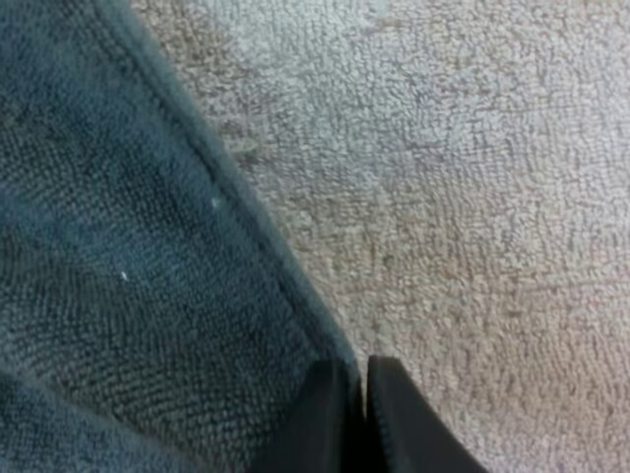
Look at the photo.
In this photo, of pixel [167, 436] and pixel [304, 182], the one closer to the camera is pixel [167, 436].
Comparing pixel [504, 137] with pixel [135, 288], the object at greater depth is pixel [504, 137].
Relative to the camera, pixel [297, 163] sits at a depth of 16.6 centimetres.
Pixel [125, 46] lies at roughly 14.6 centimetres from the camera.
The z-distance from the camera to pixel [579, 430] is 17.3 centimetres.
